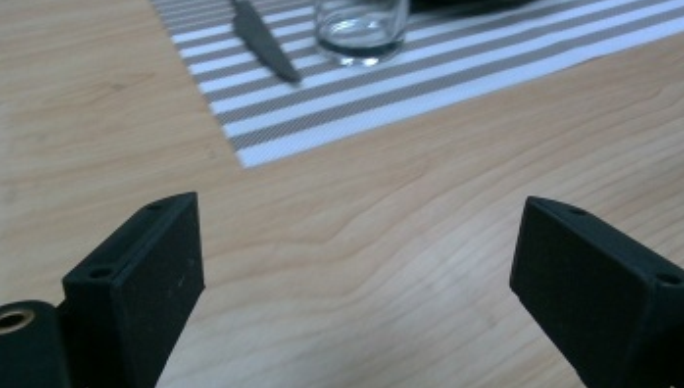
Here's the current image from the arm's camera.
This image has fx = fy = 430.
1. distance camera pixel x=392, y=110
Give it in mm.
232
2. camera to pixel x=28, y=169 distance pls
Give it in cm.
19.5
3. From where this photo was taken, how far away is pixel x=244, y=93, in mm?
242
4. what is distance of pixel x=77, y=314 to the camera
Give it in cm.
6.4
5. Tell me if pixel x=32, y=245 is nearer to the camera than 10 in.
Yes
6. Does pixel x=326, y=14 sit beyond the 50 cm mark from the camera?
No
